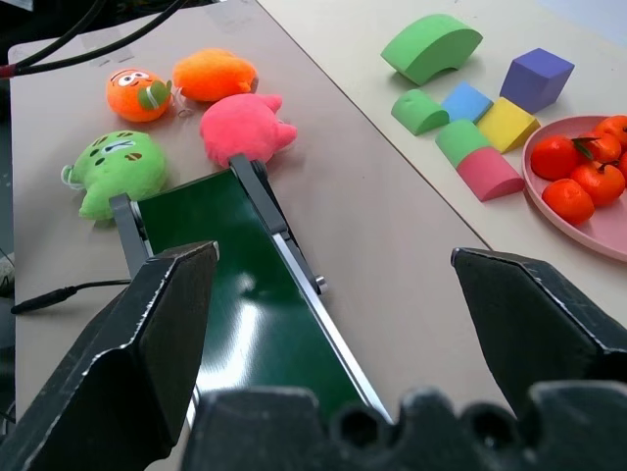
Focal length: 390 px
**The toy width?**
about 7.5cm

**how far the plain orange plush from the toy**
about 8.7cm

